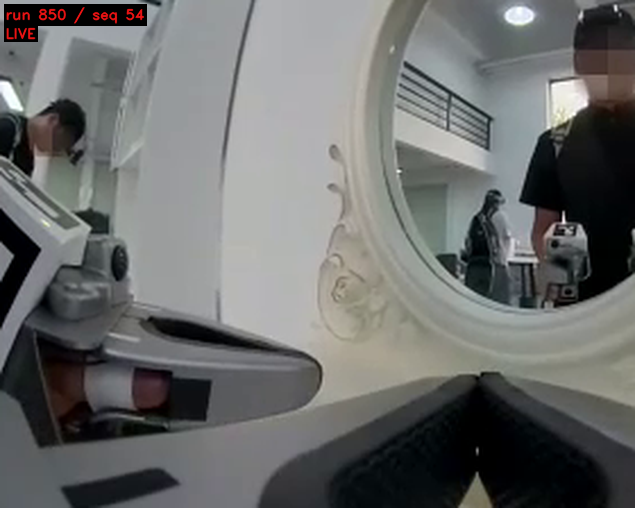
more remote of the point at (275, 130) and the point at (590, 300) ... point at (275, 130)
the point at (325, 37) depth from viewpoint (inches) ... 25.7
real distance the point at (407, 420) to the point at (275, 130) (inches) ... 31.8
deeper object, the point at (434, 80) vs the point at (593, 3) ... point at (434, 80)
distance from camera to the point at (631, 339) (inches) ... 8.2
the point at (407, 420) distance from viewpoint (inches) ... 3.0
